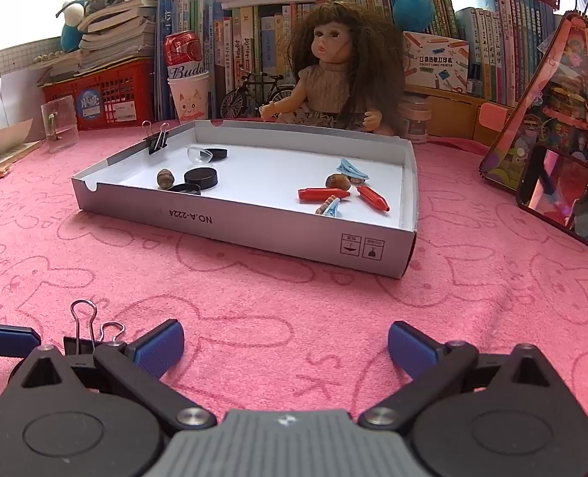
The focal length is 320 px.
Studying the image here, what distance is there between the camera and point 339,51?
404mm

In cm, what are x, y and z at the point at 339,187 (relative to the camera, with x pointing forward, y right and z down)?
(29.4, 4.2, -4.7)

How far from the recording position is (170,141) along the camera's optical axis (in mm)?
391

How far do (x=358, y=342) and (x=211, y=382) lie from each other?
75 millimetres

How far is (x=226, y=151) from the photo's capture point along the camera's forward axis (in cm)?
37.4

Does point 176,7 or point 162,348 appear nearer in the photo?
point 162,348

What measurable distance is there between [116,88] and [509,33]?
79.6 centimetres

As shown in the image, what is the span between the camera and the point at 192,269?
0.664 ft

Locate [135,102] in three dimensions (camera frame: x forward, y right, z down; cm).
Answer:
(58.2, -33.7, -29.4)

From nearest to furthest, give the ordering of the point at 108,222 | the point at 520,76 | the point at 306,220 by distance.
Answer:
1. the point at 306,220
2. the point at 108,222
3. the point at 520,76

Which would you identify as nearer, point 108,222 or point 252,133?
point 108,222

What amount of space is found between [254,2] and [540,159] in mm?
539

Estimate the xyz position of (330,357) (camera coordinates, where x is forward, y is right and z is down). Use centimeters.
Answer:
(14.9, 1.8, 5.8)

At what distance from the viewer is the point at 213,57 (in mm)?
555

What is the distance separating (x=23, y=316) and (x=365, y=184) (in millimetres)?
322

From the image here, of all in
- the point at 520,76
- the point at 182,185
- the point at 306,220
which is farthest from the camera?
the point at 520,76

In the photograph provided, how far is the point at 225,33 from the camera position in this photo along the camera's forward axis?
52.5 centimetres

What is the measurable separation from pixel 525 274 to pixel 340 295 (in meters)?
0.152

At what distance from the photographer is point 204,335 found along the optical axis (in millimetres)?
158

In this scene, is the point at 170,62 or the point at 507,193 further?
the point at 170,62

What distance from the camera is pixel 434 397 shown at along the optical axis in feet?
0.201

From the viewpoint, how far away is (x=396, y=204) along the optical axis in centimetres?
28.2

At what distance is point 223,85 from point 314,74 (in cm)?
22.0
